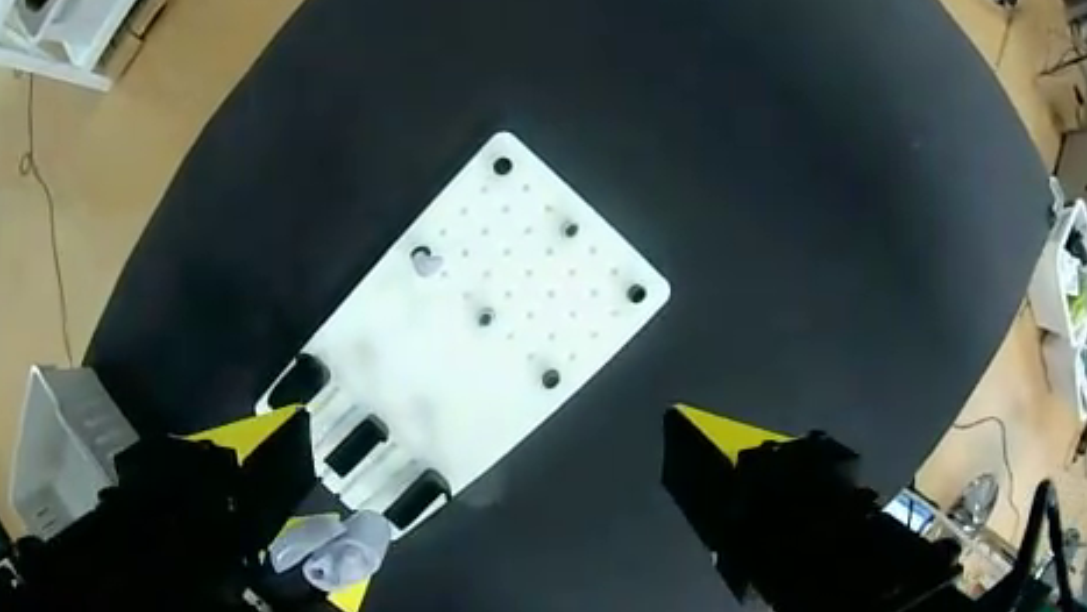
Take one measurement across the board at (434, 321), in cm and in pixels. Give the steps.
True size ≈ 15.8 cm
Opposite edges: (377, 264), (538, 425)
Size in pixels = sqrt((538 - 377)^2 + (425 - 264)^2) = 228 px
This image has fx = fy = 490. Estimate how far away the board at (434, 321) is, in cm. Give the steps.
Depth = focal length * true size / size in pixels = 490 * 15.8 / 228 = 34.0 cm
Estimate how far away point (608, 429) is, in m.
0.33
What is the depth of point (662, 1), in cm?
31.1
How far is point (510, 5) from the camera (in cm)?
32.3
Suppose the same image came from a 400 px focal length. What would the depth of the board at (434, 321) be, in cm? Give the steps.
Depth = focal length * true size / size in pixels = 400 * 15.8 / 228 = 27.7 cm
